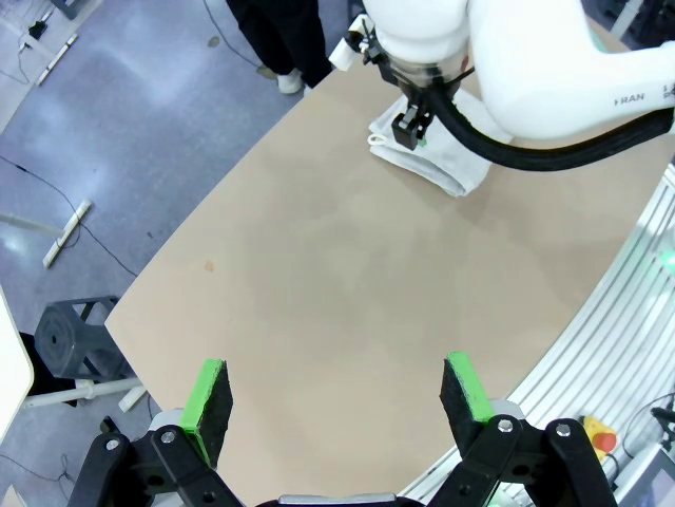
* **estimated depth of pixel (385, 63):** 386 mm
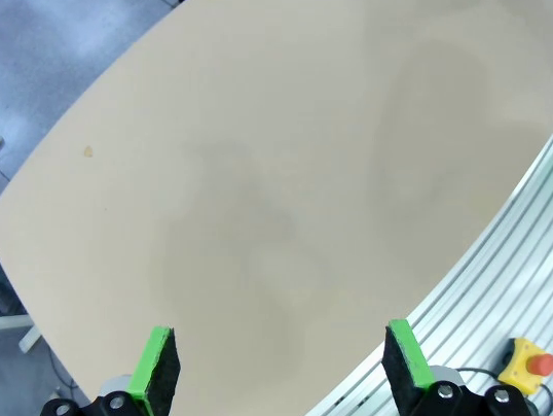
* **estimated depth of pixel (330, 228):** 475 mm
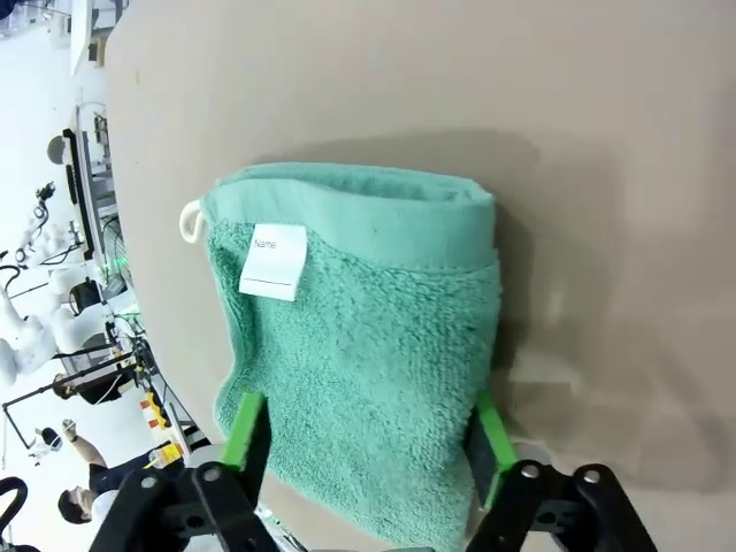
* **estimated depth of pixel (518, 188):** 112 mm
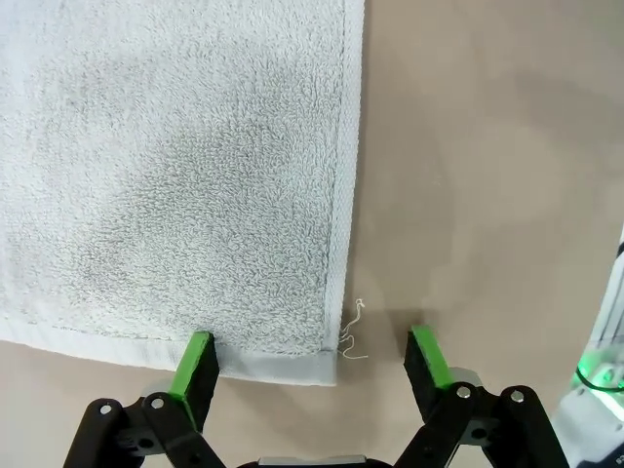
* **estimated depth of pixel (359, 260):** 134 mm
